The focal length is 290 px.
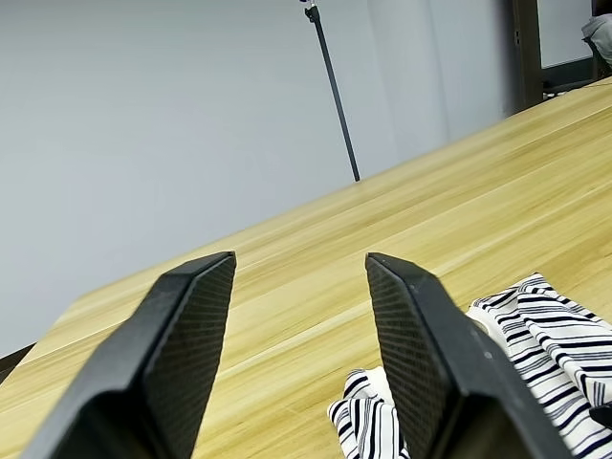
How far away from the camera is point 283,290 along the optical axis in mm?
471

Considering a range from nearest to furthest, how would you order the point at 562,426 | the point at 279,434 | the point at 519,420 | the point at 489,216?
the point at 519,420 → the point at 562,426 → the point at 279,434 → the point at 489,216

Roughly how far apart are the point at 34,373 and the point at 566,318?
2.440 ft

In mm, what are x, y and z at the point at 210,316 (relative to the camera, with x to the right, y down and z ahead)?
(-26, 20, 78)

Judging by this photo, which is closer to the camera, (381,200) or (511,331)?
(511,331)

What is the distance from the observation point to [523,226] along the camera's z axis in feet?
1.352

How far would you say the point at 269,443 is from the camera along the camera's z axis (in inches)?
9.82

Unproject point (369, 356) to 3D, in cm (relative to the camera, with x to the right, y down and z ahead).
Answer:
(6.4, 11.4, 29.7)

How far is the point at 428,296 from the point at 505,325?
0.823 ft

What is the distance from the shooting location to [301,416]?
262mm

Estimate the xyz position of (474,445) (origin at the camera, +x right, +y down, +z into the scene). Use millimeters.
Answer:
(29, 34, 50)

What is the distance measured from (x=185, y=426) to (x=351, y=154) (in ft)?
3.471

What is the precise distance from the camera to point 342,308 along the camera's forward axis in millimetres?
380

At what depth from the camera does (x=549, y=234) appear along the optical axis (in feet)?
1.233

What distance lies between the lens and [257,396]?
0.298m

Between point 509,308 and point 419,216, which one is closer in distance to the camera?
point 509,308

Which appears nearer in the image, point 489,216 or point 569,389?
point 569,389

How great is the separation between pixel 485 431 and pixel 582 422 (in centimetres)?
22.1

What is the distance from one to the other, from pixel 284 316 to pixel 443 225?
308 mm

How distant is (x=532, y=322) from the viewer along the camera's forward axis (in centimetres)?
24.8

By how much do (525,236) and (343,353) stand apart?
0.968 ft

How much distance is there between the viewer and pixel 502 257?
367mm

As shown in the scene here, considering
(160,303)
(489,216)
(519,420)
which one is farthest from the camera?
(489,216)
